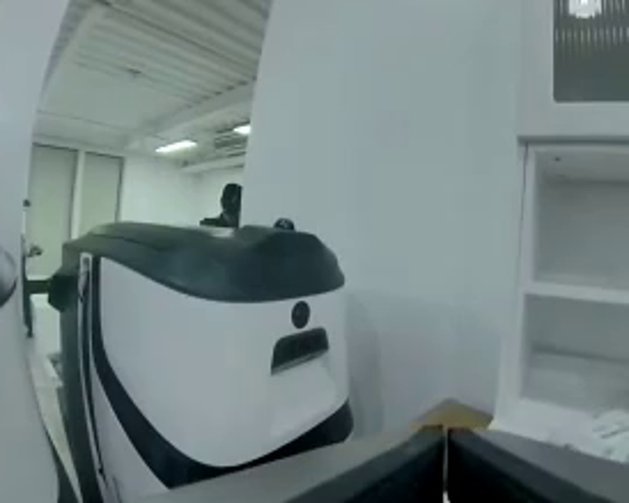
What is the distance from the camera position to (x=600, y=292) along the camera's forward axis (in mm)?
422

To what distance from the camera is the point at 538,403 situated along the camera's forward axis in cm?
56.4

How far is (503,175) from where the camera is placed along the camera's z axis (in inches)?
29.57

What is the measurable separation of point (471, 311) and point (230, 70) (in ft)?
11.582

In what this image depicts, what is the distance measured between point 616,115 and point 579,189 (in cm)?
27.5

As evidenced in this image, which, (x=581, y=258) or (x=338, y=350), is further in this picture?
(x=338, y=350)

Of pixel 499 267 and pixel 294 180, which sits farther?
pixel 294 180

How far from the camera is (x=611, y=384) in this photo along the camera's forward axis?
0.543 m

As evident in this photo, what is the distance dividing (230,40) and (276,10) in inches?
63.05

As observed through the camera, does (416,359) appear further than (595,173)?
Yes

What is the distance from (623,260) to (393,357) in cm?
68.8

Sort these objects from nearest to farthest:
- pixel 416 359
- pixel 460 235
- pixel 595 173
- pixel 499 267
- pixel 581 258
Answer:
pixel 595 173 < pixel 581 258 < pixel 499 267 < pixel 460 235 < pixel 416 359

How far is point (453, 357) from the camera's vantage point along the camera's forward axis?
2.792 feet

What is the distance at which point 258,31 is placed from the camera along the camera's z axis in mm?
2674

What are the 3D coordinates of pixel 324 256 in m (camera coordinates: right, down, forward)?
(0.023, 0.010, 0.817)

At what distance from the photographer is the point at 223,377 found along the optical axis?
0.601 m

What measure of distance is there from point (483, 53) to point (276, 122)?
0.865 m

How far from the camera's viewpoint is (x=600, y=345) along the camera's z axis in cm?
57.4

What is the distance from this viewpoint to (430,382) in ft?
2.957

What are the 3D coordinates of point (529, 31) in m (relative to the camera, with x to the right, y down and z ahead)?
(0.357, -0.416, 0.483)

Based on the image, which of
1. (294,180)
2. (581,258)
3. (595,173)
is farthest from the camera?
(294,180)

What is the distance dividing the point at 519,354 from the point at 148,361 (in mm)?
653

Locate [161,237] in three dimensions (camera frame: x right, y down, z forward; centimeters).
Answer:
(-27.8, -2.5, 65.7)
